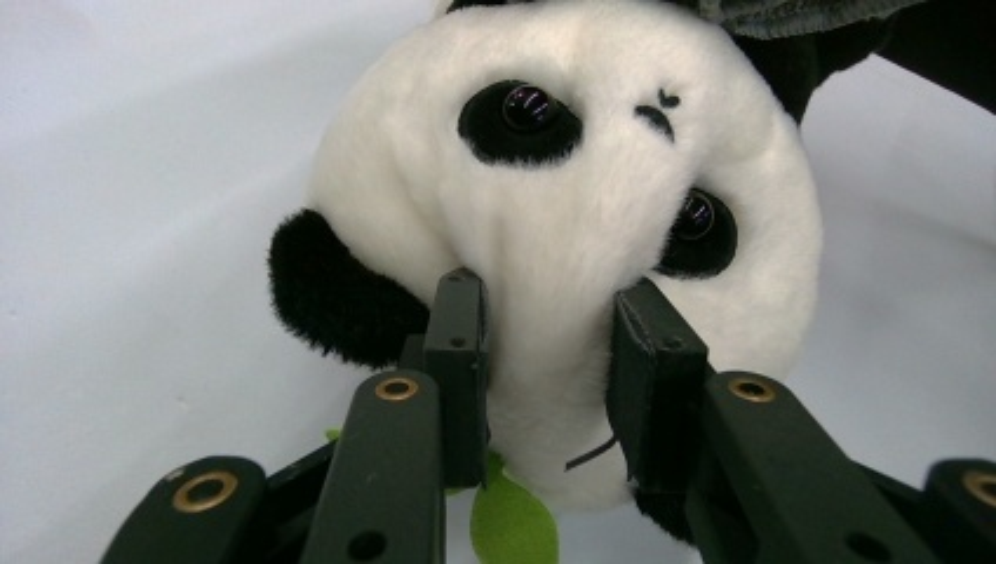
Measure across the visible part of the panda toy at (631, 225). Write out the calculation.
Real span ≈ 12.1 cm
Opposite edges: (329, 131), (815, 282)
Span in pixels = √((815 − 329)² + (282 − 131)²) = 509 px
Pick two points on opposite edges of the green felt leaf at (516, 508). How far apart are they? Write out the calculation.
Real span ≈ 2.2 cm
Opposite edges: (473, 508), (546, 508)
Span in pixels = 546 − 473 = 73 px
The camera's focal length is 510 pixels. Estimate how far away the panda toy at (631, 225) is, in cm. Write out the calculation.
Distance from the camera = focal length × real span ÷ span in pixels = 510 × 12.1 ÷ 509 = 12.1 cm
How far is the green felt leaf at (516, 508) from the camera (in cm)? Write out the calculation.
Distance from the camera = focal length × real span ÷ span in pixels = 510 × 2.2 ÷ 73 = 15.4 cm
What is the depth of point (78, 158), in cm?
19.1
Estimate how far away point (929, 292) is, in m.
0.267
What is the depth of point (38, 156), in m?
0.188
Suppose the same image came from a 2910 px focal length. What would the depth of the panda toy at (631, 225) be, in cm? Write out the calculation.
Distance from the camera = focal length × real span ÷ span in pixels = 2910 × 12.1 ÷ 509 = 69.2 cm
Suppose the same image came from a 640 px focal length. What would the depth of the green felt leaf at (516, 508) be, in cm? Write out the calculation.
Distance from the camera = focal length × real span ÷ span in pixels = 640 × 2.2 ÷ 73 = 19.3 cm
